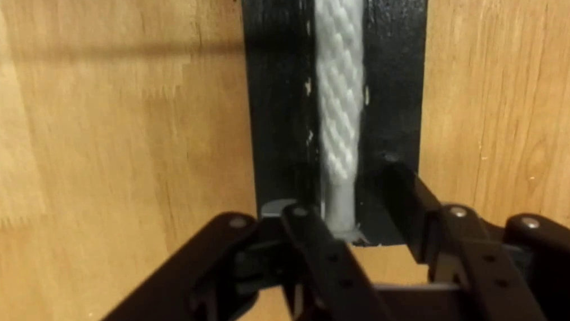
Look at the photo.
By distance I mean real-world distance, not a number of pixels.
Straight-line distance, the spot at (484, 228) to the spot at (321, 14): 8.9 cm.
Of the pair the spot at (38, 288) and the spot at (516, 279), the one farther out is the spot at (38, 288).
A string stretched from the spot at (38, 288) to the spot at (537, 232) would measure 24.3 cm.
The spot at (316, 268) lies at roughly 9.3 cm from the camera.
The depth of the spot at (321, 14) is 14.8 cm.
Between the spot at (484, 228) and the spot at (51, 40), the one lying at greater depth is the spot at (51, 40).
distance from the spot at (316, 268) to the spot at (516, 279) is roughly 4.3 cm
